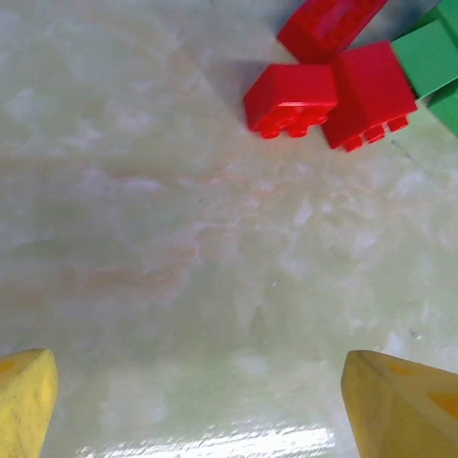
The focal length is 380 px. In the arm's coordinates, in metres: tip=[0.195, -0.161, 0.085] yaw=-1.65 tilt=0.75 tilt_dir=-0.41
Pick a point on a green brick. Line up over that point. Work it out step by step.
Green brick: pixel (426, 52)
Going straight down, the gripper lands at: (151, 326)
Offset right in the picture ≈ 0.130 m
Offset up in the picture ≈ 0.136 m
Picture right, in the arm's axes = (cos(yaw), sin(yaw)) = (cos(-1.65), sin(-1.65)) = (-0.079, -0.997)
Picture up, in the arm's axes = (-sin(yaw), cos(yaw)) = (0.997, -0.079)
Move = offset right × picture right + offset up × picture up = 0.130 × (-0.079, -0.997) + 0.136 × (0.997, -0.079) = (0.125, -0.140) m
New position = tip + move = (0.195, -0.161) + (0.125, -0.140) = (0.320, -0.301) m
Length of the move = √(0.125² + (-0.140)²) = 0.188 m
Already lined up (within 0.02 m)? 0.188 ≥ 0.02, so no
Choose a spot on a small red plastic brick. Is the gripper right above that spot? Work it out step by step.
Small red plastic brick: pixel (293, 97)
Going straight down, the gripper lands at: (151, 326)
Offset right in the picture ≈ 0.053 m
Offset up in the picture ≈ 0.100 m
Picture right, in the arm's axes = (cos(yaw), sin(yaw)) = (cos(-1.65), sin(-1.65)) = (-0.079, -0.997)
Picture up, in the arm's axes = (-sin(yaw), cos(yaw)) = (0.997, -0.079)
Move = offset right × picture right + offset up × picture up = 0.053 × (-0.079, -0.997) + 0.100 × (0.997, -0.079) = (0.096, -0.061) m
New position = tip + move = (0.195, -0.161) + (0.096, -0.061) = (0.291, -0.222) m
Length of the move = √(0.096² + (-0.061)²) = 0.114 m
Lined up (within 0.02 m)? 0.114 ≥ 0.02, so no
